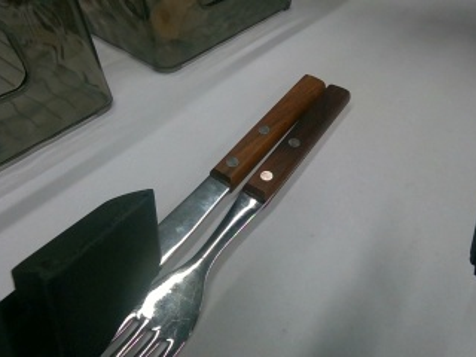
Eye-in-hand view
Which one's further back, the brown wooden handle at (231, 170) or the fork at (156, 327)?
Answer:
The brown wooden handle.
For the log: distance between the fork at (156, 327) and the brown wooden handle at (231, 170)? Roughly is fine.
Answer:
Roughly 7 centimetres.
